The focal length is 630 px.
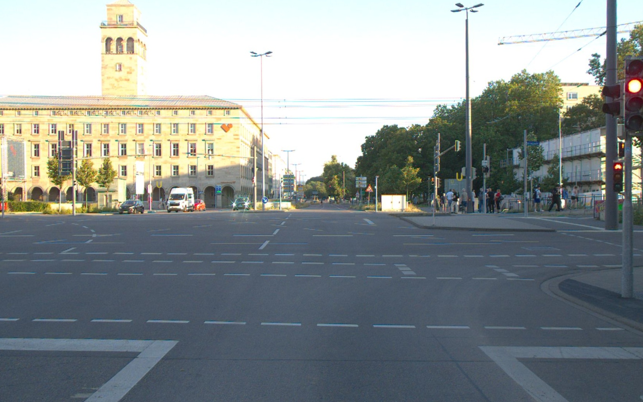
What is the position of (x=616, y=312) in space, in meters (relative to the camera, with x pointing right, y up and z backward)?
(4.08, -1.48, -8.61)

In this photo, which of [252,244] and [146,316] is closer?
[146,316]

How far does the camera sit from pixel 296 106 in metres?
38.9

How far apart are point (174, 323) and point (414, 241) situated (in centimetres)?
1365

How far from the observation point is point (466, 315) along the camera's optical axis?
27.8 ft

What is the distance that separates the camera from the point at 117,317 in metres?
7.96

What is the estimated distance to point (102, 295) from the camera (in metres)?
9.85

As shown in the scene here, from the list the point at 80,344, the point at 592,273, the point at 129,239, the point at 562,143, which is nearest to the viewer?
the point at 80,344

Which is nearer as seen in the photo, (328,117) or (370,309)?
(370,309)

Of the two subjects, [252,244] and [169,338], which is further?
[252,244]

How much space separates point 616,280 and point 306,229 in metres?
15.5

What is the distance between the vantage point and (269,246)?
60.6 ft

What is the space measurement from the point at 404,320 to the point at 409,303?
134 centimetres

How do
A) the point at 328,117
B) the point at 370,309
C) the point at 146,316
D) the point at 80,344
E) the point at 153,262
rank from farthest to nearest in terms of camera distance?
the point at 328,117 > the point at 153,262 > the point at 370,309 > the point at 146,316 > the point at 80,344

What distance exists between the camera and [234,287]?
10730mm

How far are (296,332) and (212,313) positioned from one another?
1.62 metres

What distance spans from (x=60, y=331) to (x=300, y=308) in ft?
10.3

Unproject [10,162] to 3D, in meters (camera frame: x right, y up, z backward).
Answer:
(-37.07, 4.42, -75.25)

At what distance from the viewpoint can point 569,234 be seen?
2174 centimetres

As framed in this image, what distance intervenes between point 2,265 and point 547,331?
11.6 metres

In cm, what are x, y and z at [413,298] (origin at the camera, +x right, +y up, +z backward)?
(146, -146, -986)

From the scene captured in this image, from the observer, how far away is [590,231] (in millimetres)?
23031

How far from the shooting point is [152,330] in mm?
7257
